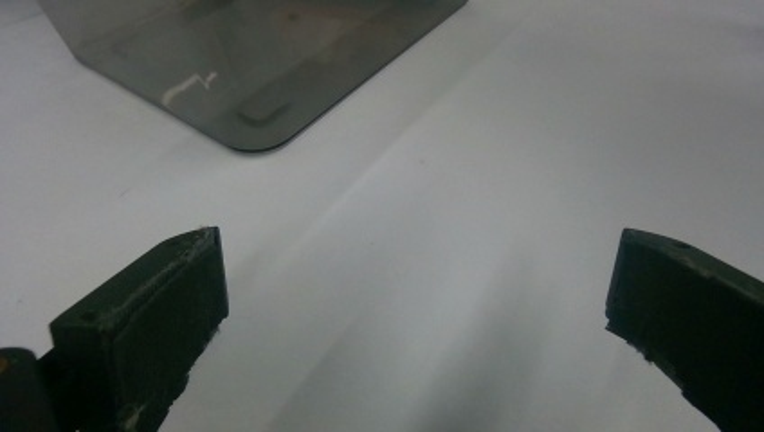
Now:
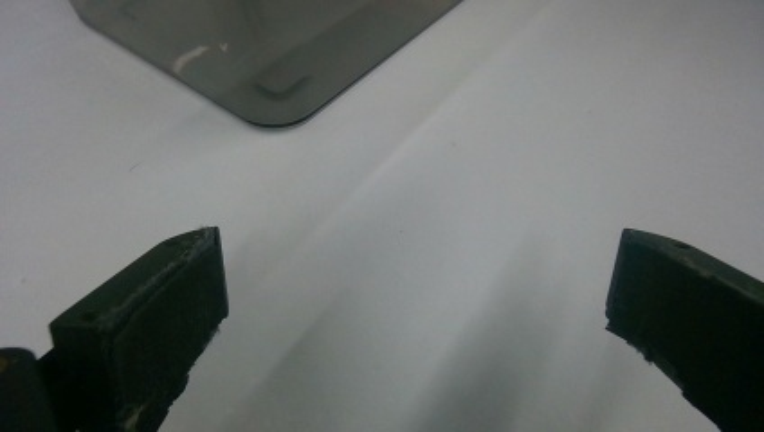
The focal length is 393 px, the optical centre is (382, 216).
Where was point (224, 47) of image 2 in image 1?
[208, 80]
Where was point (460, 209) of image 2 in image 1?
[426, 221]
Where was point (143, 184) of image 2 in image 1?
[132, 208]
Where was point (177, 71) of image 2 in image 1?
[165, 103]
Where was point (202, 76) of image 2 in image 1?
[188, 107]
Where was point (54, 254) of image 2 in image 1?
[49, 275]
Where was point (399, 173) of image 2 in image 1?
[369, 190]
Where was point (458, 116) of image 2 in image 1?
[425, 136]
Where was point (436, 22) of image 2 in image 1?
[406, 51]
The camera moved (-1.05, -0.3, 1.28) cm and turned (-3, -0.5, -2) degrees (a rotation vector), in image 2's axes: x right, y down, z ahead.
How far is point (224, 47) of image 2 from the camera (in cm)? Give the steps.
Match in image 1: (208, 80)
Lens distortion: small
With the camera's turn undone = (208, 80) rotated by (3, 0.5, 2) degrees = (214, 51)
Disparity in x = 214 - 224 = -10 px
Pixels from centre = 214 - 382 = -168 px
Depth = (focal length × move right - pixels from centre × move ahead) / disparity = (393 × (-1.05) - (-168) × 1.28) / (-10) = (-412.65 - (-215.04)) / (-10) = -197.61 / (-10) = 19.8 cm
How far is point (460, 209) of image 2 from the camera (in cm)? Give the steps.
Match in image 1: (426, 221)
Lens distortion: small
With the camera's turn undone = (426, 221) rotated by (3, 0.5, 2) degrees = (430, 202)
Disparity in x = 430 - 460 = -30 px
Pixels from centre = 430 - 382 = 48 px
Depth = (focal length × move right - pixels from centre × move ahead) / disparity = (393 × (-1.05) - 48 × 1.28) / (-30) = (-412.65 - 61.44) / (-30) = -474.09 / (-30) = 15.8 cm
